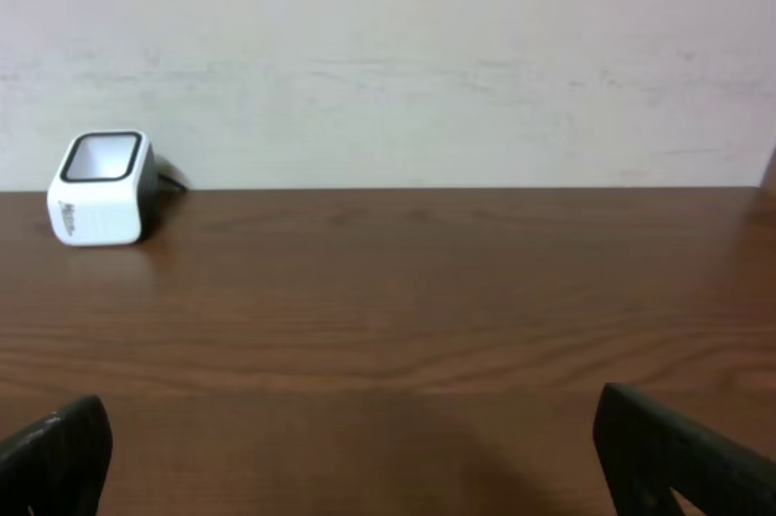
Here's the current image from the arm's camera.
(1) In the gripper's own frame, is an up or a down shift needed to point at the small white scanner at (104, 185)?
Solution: down
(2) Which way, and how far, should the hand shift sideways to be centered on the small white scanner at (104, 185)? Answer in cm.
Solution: 24 cm to the left
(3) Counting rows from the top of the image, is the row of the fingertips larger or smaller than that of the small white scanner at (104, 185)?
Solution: larger
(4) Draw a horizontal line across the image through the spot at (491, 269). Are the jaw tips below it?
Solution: yes
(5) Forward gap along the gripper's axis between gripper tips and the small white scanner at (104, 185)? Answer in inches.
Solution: 15 in
